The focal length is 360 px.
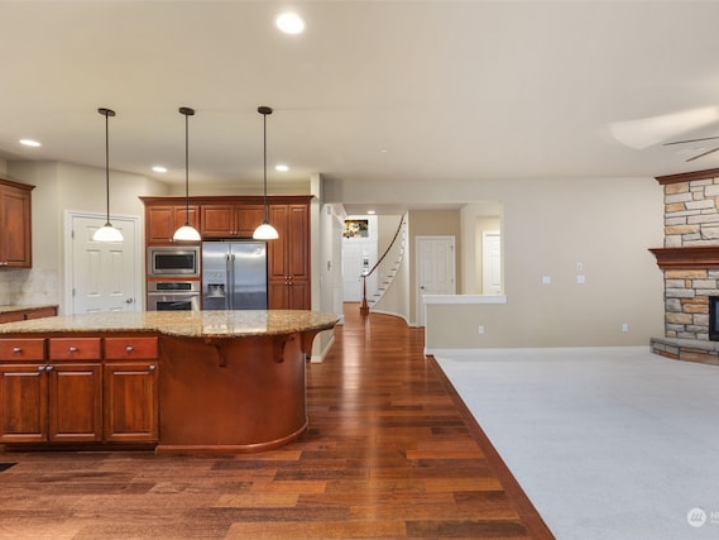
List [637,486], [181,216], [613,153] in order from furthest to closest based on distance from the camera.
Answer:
[181,216]
[613,153]
[637,486]

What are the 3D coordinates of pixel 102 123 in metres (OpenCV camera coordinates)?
(-2.41, -1.39, 3.55)

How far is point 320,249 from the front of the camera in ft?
17.2

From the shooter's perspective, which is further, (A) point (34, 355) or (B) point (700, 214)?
(B) point (700, 214)

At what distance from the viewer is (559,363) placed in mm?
4801

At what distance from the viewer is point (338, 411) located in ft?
11.1

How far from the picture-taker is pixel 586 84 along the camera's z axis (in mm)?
2658

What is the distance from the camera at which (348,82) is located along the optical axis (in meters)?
2.71

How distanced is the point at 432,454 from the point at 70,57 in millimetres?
3628

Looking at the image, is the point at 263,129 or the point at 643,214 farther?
the point at 643,214

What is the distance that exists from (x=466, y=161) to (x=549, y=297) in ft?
8.28

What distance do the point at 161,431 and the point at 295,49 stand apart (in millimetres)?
2805

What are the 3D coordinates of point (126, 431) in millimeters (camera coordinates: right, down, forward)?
(-1674, 1170, 2709)

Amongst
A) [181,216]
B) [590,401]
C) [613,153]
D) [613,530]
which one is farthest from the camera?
[181,216]

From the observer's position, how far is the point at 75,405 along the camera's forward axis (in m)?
2.72

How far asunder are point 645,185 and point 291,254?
5354 mm

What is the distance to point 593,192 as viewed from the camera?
535 cm

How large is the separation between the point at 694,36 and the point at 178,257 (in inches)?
221

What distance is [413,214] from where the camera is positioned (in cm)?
817

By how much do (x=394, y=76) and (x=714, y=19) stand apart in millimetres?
1865

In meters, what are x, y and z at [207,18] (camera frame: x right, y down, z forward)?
(-0.84, -1.41, 2.07)

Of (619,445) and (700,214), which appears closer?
(619,445)

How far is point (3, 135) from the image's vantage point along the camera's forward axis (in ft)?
12.8
